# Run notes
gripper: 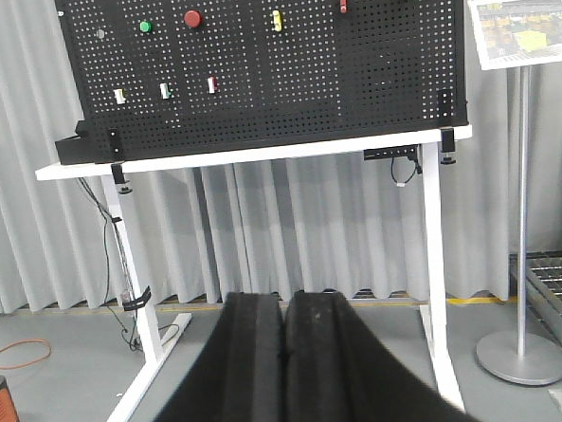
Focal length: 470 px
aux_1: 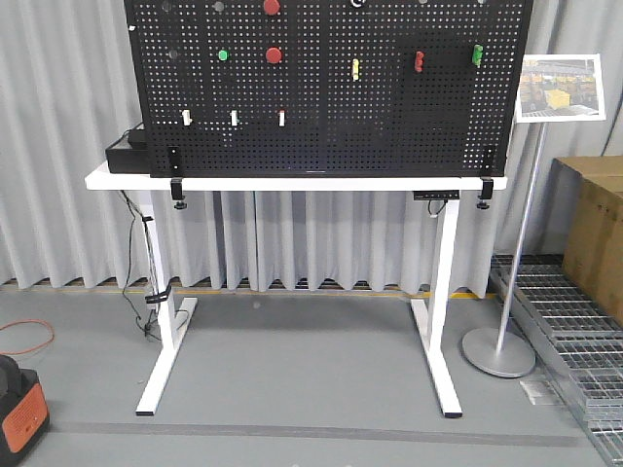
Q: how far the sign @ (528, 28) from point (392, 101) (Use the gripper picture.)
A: Estimated: 0.46 m.
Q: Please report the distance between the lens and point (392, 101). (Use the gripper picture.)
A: 1.15 m from the camera.
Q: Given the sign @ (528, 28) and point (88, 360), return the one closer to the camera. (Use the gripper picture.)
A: The closer one is the sign @ (528, 28).
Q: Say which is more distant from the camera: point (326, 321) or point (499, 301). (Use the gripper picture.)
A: point (499, 301)
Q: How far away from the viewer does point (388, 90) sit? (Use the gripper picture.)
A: About 1.14 m from the camera.
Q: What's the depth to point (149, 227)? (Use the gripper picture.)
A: I'd estimate 2.15 m.
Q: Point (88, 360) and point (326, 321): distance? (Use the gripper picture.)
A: Around 2.06 m.
